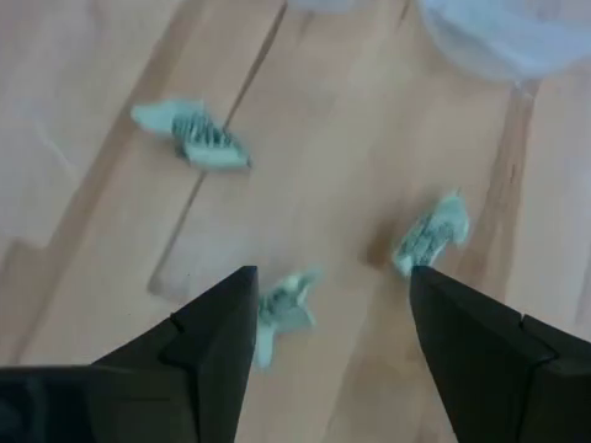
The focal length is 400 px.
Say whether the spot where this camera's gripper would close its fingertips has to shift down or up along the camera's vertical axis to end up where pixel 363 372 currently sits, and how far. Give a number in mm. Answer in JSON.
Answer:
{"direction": "down", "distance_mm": 44}

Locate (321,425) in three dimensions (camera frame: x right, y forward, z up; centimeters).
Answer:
(1.1, 16.2, -8.2)

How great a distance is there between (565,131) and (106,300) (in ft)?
0.722

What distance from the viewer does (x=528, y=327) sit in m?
0.070

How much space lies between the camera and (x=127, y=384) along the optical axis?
0.133ft

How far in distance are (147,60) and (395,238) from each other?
13.6cm

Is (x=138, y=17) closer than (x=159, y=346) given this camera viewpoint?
No

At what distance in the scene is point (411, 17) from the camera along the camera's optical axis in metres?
0.192

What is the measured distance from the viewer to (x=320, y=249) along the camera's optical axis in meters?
0.171

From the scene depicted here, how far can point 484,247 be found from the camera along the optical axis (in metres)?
0.175

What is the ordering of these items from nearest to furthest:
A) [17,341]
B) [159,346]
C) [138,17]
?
[159,346] → [17,341] → [138,17]

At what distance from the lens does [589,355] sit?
0.198 feet

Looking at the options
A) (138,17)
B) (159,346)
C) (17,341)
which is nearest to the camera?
(159,346)

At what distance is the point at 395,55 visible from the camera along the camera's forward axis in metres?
0.189

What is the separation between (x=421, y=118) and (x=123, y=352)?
0.535ft

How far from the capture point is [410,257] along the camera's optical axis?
0.540ft

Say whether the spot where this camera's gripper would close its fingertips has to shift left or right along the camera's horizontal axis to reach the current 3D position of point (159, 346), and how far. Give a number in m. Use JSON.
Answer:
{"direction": "left", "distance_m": 0.034}

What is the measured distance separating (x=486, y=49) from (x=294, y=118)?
0.086 metres

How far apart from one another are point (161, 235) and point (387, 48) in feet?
0.439

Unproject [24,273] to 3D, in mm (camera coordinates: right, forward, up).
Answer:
(-108, 162, -21)

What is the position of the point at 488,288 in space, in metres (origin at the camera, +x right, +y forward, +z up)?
(0.084, 0.172, -0.029)

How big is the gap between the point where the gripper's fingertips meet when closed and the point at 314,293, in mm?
60

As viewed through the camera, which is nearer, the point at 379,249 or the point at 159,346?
the point at 159,346

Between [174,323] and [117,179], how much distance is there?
0.118 metres

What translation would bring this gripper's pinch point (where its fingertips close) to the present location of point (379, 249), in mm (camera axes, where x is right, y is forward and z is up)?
(23, 63, 6)

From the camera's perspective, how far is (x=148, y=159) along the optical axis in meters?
0.173
